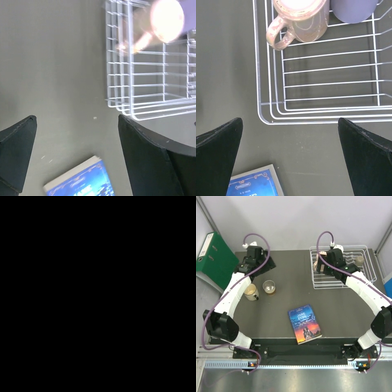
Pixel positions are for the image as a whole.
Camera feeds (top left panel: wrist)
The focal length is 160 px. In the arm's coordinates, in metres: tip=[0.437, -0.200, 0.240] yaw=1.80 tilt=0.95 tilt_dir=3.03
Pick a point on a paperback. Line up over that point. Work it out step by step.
Paperback: pixel (79, 186)
Going straight down, the gripper lands at: (36, 108)
Error right in the picture ~ 0.093 m
Error up in the picture ~ -0.182 m
Picture right, in the arm's axes = (cos(yaw), sin(yaw)) = (cos(1.80), sin(1.80)) = (-0.227, 0.974)
Picture up, in the arm's axes = (-sin(yaw), cos(yaw)) = (-0.974, -0.227)
Move = error right * picture right + error up * picture up = 0.093 * (-0.227, 0.974) + (-0.182) * (-0.974, -0.227) = (0.156, 0.132) m
Goal = tip + move = (0.437, -0.200) + (0.156, 0.132) = (0.593, -0.068) m
Length of the move = sqrt(0.156**2 + 0.132**2) = 0.204 m
Lined up before the move (within 0.02 m)? 0.204 >= 0.02, so no
